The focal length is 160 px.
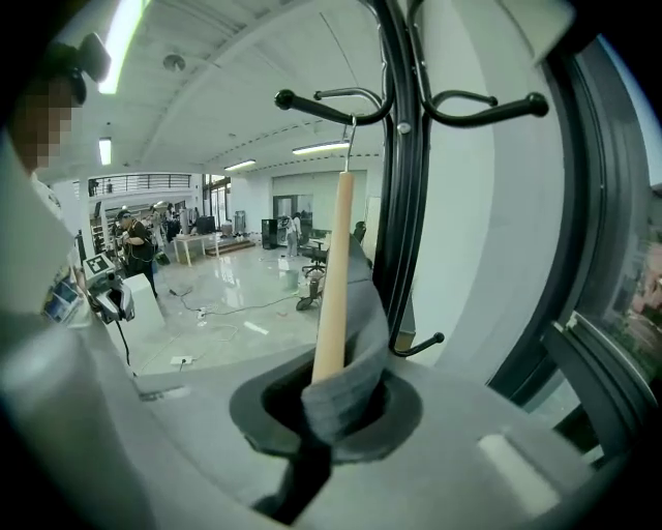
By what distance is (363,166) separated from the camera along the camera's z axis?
3.69 m

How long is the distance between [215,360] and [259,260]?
117.45 inches

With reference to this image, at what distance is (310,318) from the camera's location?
73.34 inches

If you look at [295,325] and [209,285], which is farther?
[209,285]

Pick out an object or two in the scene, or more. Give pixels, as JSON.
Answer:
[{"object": "wire hook", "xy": [354, 128]}]

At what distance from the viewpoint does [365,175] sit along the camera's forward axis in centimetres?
377.0

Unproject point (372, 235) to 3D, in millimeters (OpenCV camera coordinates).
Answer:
(1016, -733, 3808)

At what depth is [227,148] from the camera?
280.7 cm

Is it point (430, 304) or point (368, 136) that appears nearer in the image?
point (430, 304)

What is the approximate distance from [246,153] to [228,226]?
2931mm

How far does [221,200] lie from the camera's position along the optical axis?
4.81m

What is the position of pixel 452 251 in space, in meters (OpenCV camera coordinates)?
(0.410, -0.047, 0.455)

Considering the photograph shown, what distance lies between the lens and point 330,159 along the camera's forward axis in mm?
3898

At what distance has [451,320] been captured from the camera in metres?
0.36

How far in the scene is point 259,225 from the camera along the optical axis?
5065 millimetres

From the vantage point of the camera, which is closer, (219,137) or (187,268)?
(219,137)

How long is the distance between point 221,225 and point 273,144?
3.90 m

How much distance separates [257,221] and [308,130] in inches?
144.85
